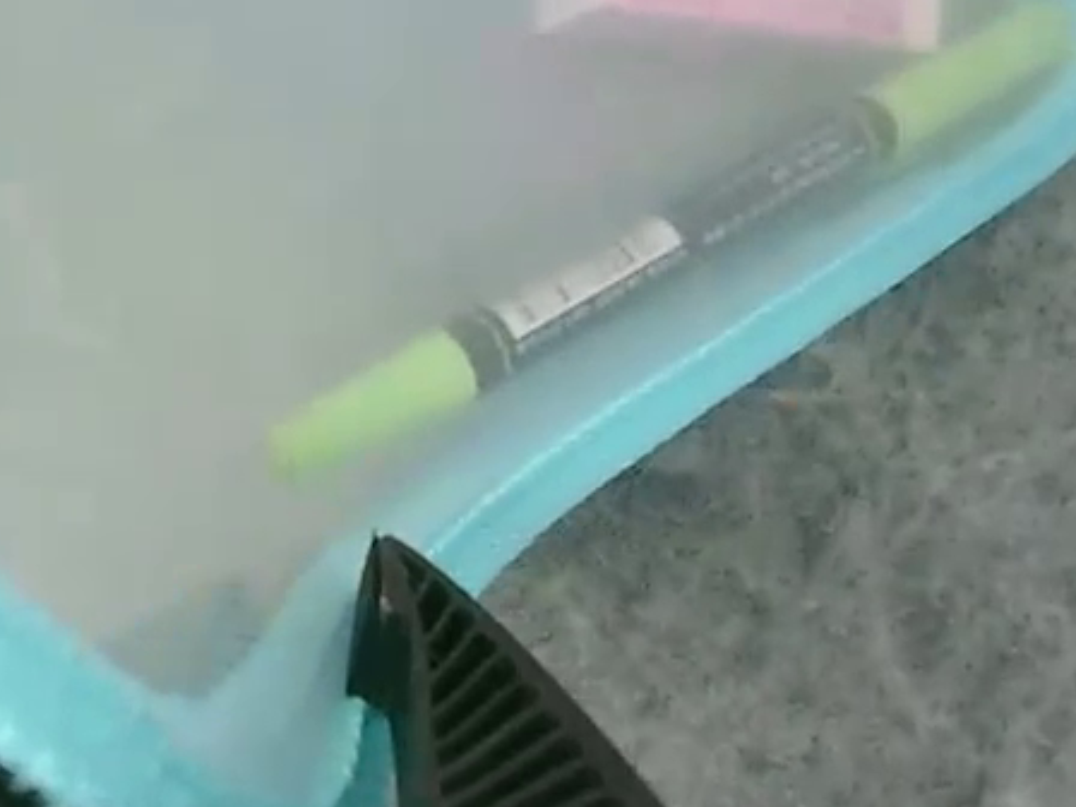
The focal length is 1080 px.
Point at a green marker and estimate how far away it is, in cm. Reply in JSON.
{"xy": [438, 375], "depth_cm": 16.6}
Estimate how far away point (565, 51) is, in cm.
17.2
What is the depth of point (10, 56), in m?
0.15
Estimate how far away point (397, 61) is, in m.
0.17
